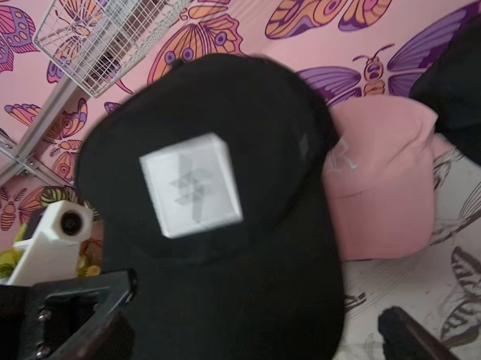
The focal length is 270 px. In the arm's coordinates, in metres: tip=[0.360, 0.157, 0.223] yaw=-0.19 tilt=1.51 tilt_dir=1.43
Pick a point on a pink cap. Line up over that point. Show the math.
Pink cap: at (383, 186)
Spot straight below the gripper: below the image
Gap right in the image ≈ 0.064 m
Gap up in the image ≈ 0.205 m
Image right, in the arm's axes = (cos(yaw), sin(yaw)) = (cos(-0.19), sin(-0.19)) = (0.982, -0.189)
Image up, in the arm's axes = (-sin(yaw), cos(yaw)) = (0.189, 0.982)
Move = gap right · image right + gap up · image up = 0.064 · (0.982, -0.189) + 0.205 · (0.189, 0.982) = (0.102, 0.189) m
New position = tip + move = (0.360, 0.157) + (0.102, 0.189) = (0.462, 0.346) m
Distance to move = √(0.102² + 0.189²) = 0.215 m
Lined up before the move (within 0.02 m)? 0.215 ≥ 0.02, so no
